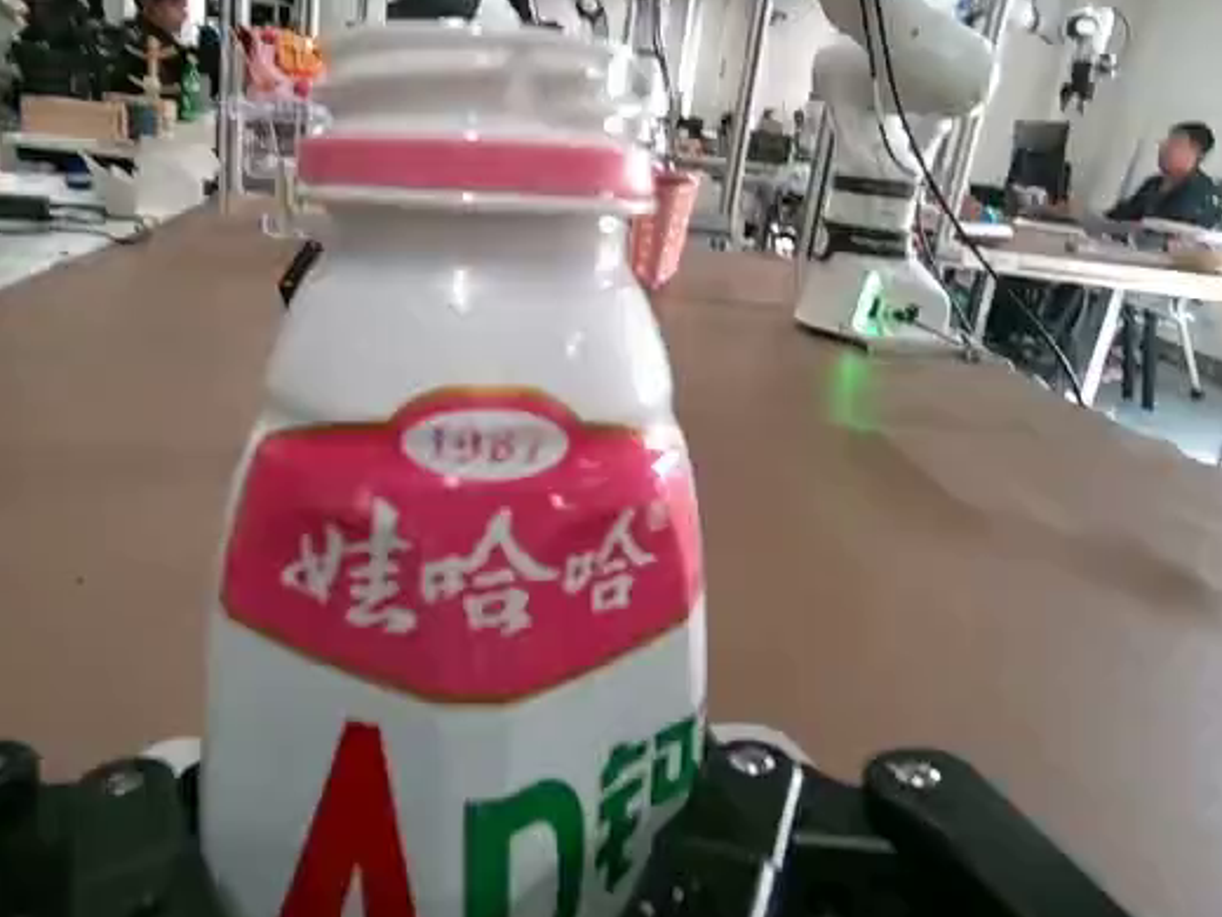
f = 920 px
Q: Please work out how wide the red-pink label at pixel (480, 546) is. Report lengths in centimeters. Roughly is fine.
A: About 3 centimeters.
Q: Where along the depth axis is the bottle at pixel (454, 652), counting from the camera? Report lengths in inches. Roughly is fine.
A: About 3 inches.
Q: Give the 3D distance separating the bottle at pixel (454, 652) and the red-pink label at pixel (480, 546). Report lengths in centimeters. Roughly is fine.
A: About 1 centimeter.
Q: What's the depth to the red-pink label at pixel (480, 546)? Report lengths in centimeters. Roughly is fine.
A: About 9 centimeters.
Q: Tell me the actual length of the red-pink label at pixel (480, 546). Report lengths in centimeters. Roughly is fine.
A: About 5 centimeters.
